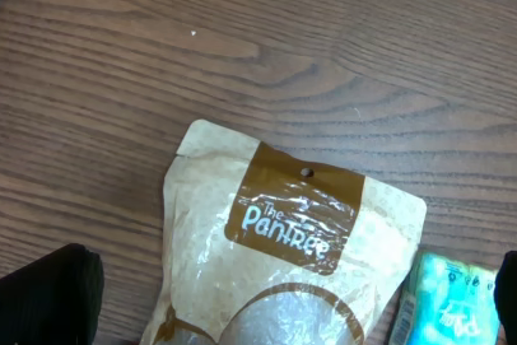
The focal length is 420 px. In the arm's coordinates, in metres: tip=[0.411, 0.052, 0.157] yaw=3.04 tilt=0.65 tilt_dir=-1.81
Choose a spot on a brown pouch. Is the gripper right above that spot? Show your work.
Brown pouch: at (283, 250)
Spot straight below the gripper: (268, 229)
Offset right in the image ≈ 0.009 m
Offset up in the image ≈ -0.011 m
Image right, in the arm's axes = (cos(yaw), sin(yaw)) = (cos(3.04), sin(3.04)) = (-0.995, 0.101)
Image up, in the arm's axes = (-sin(yaw), cos(yaw)) = (-0.101, -0.995)
Move = offset right × image right + offset up × image up = 0.009 × (-0.995, 0.101) + (-0.011) × (-0.101, -0.995) = (-0.008, 0.012) m
Target = tip + move = (0.411, 0.052) + (-0.008, 0.012) = (0.403, 0.064) m
Length of the move = √((-0.008)² + 0.012²) = 0.014 m
Lined up (within 0.02 m)? 0.014 < 0.02, so yes
